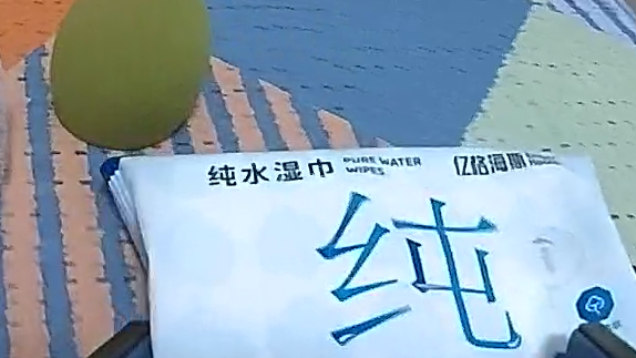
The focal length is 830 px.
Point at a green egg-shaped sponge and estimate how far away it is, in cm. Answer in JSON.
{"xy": [127, 68], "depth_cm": 19.3}
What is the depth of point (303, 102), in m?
0.233
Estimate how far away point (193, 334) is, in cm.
13.9
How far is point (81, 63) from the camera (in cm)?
19.1
